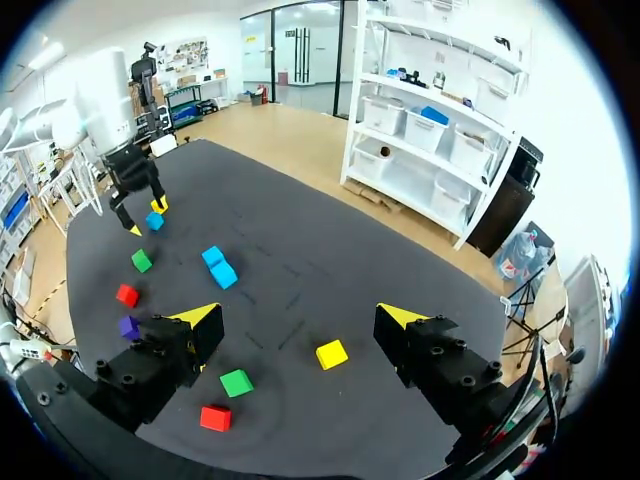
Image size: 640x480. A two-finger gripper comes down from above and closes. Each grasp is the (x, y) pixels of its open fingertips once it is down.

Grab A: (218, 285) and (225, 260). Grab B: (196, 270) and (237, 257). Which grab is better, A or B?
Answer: B

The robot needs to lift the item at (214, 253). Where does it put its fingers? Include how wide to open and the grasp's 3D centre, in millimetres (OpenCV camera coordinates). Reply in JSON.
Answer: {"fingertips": [[207, 278], [233, 262]], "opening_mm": 54, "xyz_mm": [-147, 64, 340]}

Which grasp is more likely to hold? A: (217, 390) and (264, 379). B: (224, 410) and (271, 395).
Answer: A

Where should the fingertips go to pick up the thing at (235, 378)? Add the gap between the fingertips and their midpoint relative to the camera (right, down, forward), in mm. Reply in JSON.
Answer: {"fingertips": [[223, 390], [257, 376]], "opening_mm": 55, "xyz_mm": [-88, 200, 217]}

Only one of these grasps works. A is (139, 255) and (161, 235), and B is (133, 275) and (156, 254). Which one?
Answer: B

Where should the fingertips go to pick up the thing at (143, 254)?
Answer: [[130, 272], [157, 253]]

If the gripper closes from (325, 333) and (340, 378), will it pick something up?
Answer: Yes

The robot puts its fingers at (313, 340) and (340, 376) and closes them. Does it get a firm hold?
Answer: Yes

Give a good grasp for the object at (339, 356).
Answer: [[312, 364], [347, 349]]

